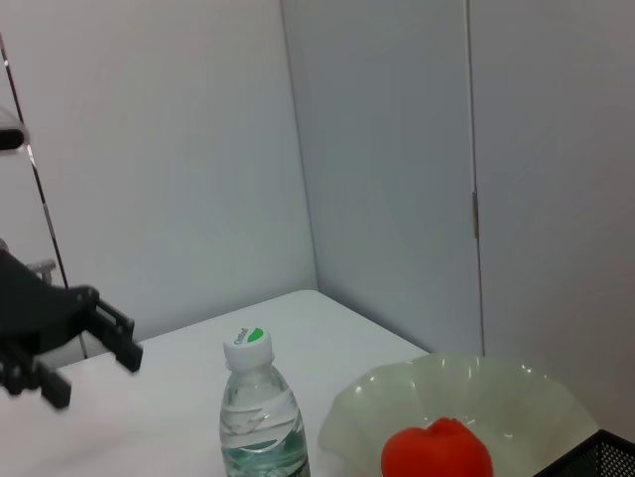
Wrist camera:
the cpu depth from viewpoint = Can't see any cpu
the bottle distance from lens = 15.9 in
